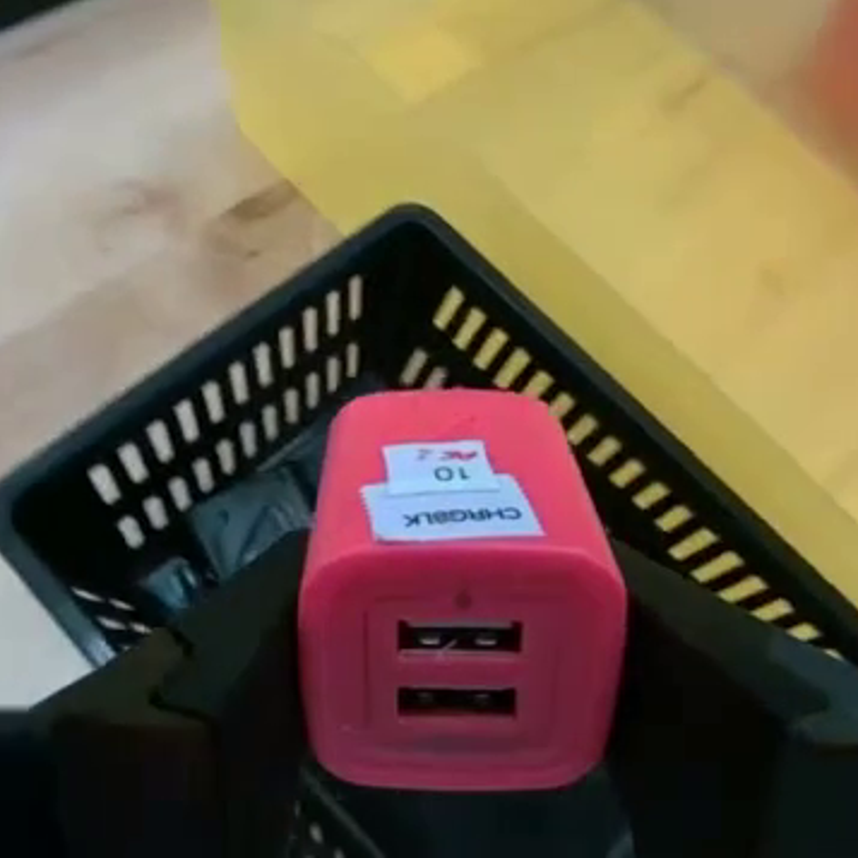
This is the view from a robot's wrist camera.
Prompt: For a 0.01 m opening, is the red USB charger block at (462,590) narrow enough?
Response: No

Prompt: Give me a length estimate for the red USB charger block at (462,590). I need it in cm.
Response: 5.0 cm

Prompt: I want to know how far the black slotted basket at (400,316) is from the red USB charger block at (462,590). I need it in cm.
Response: 12.1 cm

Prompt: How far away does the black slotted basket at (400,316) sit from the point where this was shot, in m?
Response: 0.190 m

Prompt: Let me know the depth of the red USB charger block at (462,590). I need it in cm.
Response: 7.7 cm

